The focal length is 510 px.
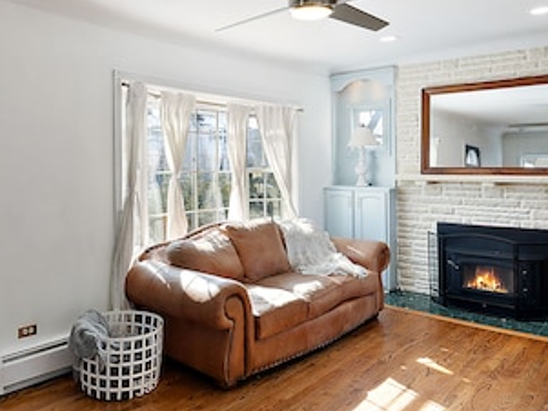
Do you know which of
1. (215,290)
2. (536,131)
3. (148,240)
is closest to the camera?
(215,290)

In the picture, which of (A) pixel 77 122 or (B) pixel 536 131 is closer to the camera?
(A) pixel 77 122

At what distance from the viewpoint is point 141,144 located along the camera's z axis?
372 centimetres

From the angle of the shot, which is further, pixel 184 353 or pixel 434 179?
pixel 434 179

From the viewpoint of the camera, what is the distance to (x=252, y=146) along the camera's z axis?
5020 millimetres

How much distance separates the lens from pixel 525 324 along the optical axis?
4638mm

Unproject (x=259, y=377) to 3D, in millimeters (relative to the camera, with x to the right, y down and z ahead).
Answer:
(-117, 1116, 3436)

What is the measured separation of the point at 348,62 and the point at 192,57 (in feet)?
6.24

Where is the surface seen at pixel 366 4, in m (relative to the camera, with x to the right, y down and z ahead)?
(0.62, -1.38, 3.47)

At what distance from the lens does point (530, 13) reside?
12.5 feet

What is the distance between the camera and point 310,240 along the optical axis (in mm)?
4641

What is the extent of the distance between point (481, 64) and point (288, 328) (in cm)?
321

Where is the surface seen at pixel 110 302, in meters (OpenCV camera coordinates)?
(-1.19, 0.70, 3.61)

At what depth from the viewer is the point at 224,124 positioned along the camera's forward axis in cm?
471

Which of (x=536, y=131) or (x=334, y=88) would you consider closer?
(x=536, y=131)

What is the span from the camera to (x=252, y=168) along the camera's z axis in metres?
5.02

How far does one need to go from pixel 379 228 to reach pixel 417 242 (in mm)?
408

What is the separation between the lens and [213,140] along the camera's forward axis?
4624 millimetres

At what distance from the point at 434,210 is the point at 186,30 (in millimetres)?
3112

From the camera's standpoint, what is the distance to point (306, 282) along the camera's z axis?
3954 millimetres

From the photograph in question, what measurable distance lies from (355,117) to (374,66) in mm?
603

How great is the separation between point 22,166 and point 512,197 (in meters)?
4.22

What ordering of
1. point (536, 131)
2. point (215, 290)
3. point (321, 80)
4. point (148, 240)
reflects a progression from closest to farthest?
point (215, 290), point (148, 240), point (536, 131), point (321, 80)
